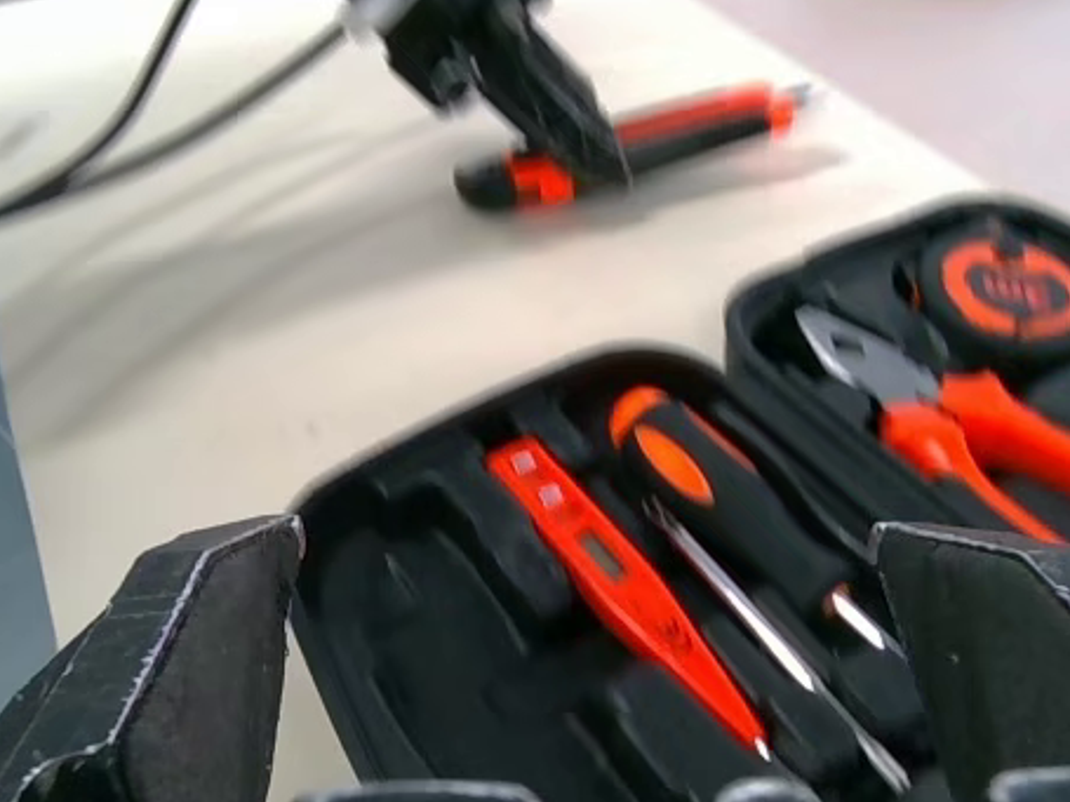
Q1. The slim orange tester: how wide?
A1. My estimate is 1.8cm.

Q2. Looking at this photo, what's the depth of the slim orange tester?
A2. Depth: 23.2cm.

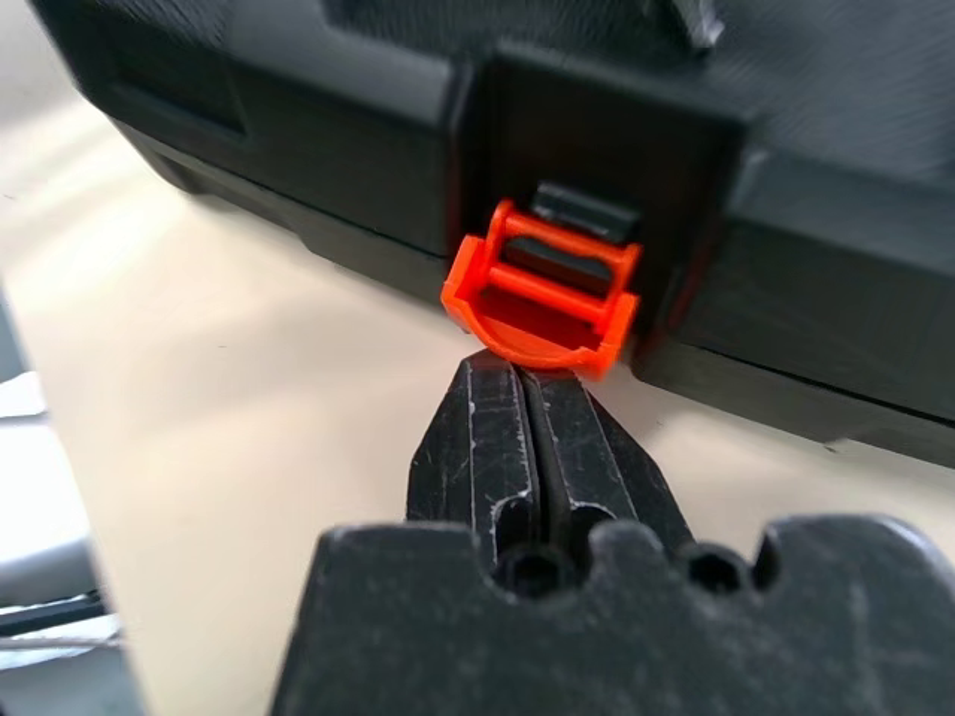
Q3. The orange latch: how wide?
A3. My estimate is 3.0cm.

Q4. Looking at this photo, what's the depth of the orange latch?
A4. Depth: 9.4cm.

